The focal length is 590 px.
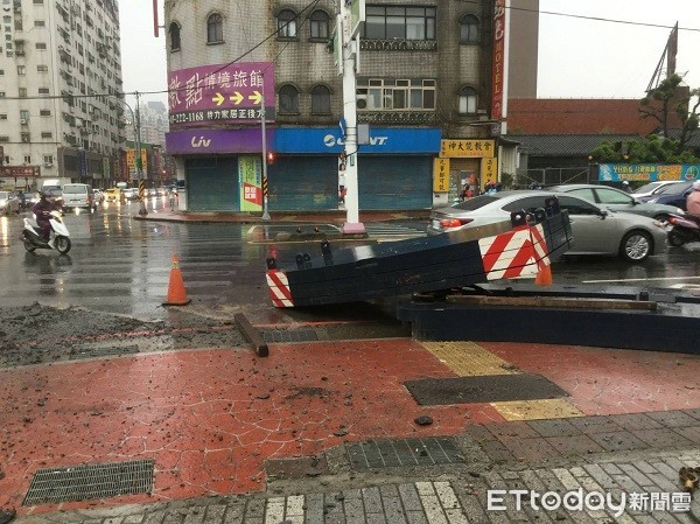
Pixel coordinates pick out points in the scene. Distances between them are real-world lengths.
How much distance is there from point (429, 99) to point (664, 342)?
90.4 feet

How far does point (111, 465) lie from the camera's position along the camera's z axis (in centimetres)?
378

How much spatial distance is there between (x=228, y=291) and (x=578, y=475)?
24.4ft

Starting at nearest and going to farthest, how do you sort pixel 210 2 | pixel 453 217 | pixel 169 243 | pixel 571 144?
pixel 453 217 < pixel 169 243 < pixel 210 2 < pixel 571 144

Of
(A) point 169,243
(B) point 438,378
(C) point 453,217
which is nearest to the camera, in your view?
(B) point 438,378

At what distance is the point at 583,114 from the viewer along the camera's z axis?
56406mm

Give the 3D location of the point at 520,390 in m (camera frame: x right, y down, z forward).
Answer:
(1.44, 1.08, 4.95)

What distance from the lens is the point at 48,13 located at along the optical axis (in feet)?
258

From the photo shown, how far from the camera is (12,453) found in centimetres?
395

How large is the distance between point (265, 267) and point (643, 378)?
8641 millimetres

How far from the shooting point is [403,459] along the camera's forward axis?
3.77 meters

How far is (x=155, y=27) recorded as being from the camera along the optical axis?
3428 cm

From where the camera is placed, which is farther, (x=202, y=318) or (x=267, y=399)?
(x=202, y=318)

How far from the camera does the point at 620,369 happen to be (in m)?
5.43

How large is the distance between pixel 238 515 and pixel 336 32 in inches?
699

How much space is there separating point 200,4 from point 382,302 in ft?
89.9

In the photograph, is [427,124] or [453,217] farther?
[427,124]

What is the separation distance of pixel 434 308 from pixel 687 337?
2480 millimetres

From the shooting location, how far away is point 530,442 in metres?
3.95

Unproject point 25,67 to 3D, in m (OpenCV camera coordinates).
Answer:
(-43.14, -25.87, 77.88)

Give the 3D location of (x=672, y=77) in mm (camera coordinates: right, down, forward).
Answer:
(19799, -11314, 36000)

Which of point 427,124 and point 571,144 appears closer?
point 427,124

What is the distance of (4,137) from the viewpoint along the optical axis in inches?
3029
